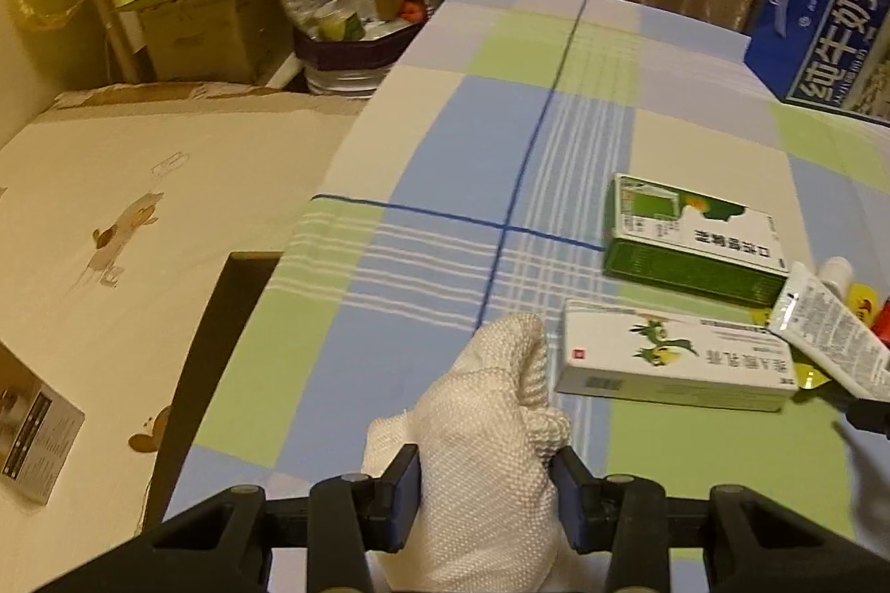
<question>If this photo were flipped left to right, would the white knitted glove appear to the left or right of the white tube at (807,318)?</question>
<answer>right</answer>
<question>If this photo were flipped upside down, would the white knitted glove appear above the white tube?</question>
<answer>yes</answer>
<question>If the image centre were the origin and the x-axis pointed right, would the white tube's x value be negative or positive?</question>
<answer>positive</answer>
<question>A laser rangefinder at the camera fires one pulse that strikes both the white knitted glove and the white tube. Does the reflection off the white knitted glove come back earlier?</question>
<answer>yes</answer>
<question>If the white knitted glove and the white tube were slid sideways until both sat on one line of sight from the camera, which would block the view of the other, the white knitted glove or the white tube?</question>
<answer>the white knitted glove</answer>
